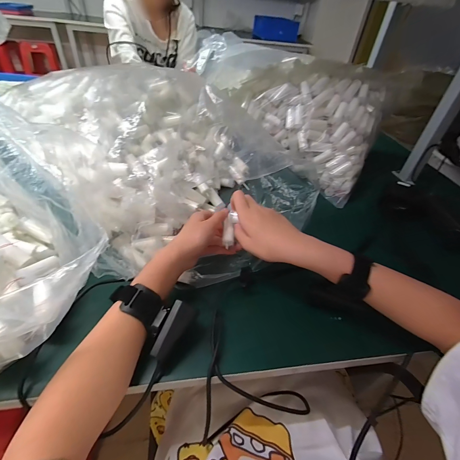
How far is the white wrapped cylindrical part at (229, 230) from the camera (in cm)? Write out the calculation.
Endpoints: (232, 211), (226, 249)
Physical size ~ 6.2 cm
Size in the image = sqrt((232 - 226)**2 + (249 - 211)**2) = 38 px
Focal length ~ 270 px
Distance = focal length * physical size / size in the image = 270 * 6.2 / 38 = 44.1 cm
